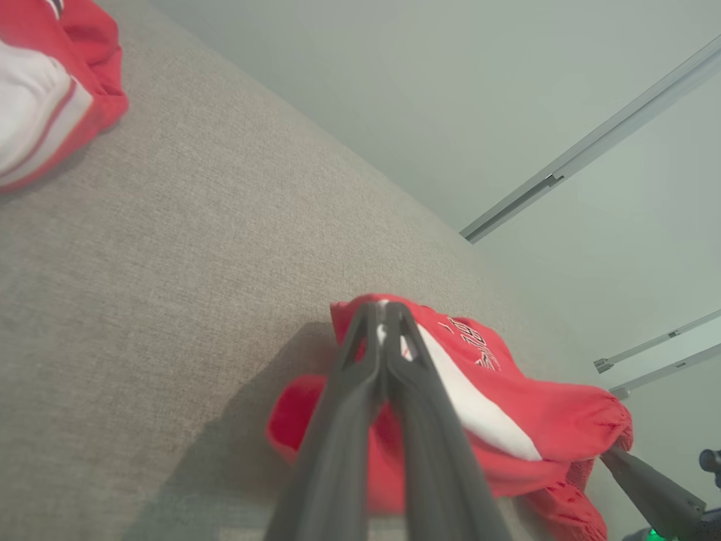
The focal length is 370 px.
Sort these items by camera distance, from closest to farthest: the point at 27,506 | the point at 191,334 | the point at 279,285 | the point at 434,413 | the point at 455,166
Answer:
the point at 434,413 → the point at 27,506 → the point at 191,334 → the point at 279,285 → the point at 455,166

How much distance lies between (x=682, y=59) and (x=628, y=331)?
0.817 meters

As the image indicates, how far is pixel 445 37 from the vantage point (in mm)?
561

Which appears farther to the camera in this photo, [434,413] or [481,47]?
[481,47]

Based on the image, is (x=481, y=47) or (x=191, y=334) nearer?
(x=191, y=334)

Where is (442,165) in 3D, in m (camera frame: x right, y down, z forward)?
(0.167, -0.213, 0.735)

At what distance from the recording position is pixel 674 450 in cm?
102.3

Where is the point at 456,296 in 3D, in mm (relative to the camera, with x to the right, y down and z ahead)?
(93, 25, 353)

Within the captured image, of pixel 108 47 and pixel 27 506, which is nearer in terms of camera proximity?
pixel 27 506

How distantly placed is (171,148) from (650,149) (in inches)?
34.74

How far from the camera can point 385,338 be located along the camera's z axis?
0.090 metres

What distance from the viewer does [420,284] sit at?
312mm

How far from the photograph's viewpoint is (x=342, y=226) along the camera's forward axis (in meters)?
0.279

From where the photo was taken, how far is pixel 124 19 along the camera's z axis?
0.812ft

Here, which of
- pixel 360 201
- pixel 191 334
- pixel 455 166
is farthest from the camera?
pixel 455 166

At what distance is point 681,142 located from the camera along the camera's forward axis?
2.273 ft

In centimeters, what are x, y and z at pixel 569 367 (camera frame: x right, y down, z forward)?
(31.1, 14.5, 52.9)

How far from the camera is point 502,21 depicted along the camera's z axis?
0.545 m

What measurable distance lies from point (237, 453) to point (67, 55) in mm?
170

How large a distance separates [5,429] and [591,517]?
1.077 feet

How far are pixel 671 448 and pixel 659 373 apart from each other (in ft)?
0.736

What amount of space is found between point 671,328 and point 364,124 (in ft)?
3.833

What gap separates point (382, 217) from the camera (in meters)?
0.339
